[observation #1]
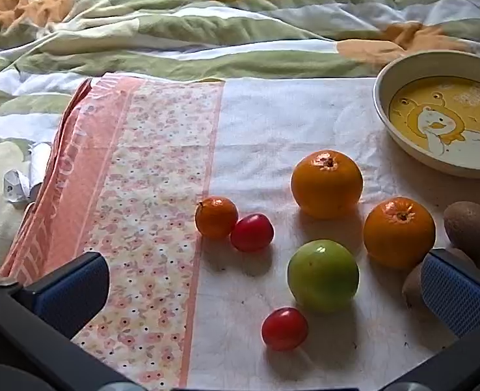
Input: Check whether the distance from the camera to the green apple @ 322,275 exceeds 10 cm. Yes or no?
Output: Yes.
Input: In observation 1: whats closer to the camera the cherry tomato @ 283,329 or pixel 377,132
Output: The cherry tomato @ 283,329.
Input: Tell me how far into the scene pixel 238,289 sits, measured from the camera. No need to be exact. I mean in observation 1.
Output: 38 cm.
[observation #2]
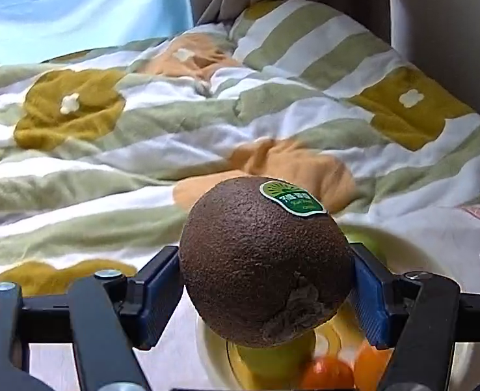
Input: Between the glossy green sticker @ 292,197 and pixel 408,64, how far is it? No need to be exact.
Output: 97 cm.
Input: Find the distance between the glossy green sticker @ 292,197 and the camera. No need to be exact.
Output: 13 cm.
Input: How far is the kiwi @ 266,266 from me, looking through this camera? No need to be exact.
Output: 12 cm.
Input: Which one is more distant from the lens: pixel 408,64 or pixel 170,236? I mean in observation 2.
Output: Pixel 408,64.
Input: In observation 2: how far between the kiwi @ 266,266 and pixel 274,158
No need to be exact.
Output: 70 cm.
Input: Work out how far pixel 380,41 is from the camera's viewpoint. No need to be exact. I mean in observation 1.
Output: 89 cm.
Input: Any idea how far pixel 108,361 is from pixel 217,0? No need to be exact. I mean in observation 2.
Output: 130 cm.
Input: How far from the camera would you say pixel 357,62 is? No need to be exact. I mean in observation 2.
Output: 102 cm.
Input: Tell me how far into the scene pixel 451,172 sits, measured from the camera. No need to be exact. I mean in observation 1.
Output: 42 cm.
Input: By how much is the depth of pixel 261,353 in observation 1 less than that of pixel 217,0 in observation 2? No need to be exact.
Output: 90 cm.
